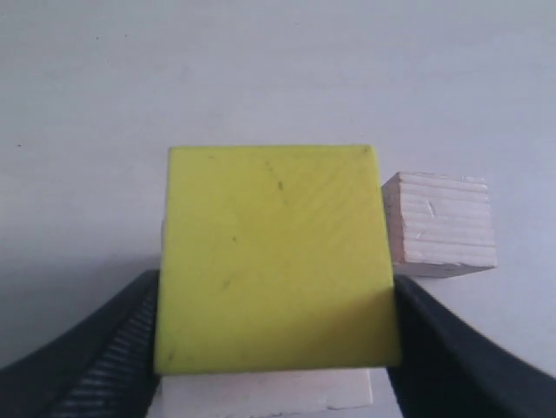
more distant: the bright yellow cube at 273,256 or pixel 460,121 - pixel 460,121
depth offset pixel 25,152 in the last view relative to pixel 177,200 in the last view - 16 centimeters
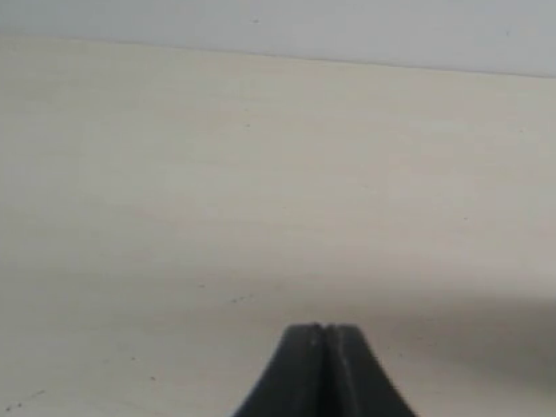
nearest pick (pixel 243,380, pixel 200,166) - pixel 243,380
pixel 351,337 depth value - 11 centimeters
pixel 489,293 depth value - 40 centimeters
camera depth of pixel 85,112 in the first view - 27 centimeters
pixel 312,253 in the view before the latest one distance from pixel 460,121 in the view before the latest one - 24 centimeters
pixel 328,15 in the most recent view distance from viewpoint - 64 centimeters
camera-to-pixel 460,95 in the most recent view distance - 62 centimeters
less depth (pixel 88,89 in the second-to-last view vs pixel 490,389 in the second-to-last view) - pixel 490,389 in the second-to-last view
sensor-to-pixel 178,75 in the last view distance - 62 centimeters
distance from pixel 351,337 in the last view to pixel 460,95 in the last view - 55 centimeters
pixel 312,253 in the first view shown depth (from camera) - 10 centimeters
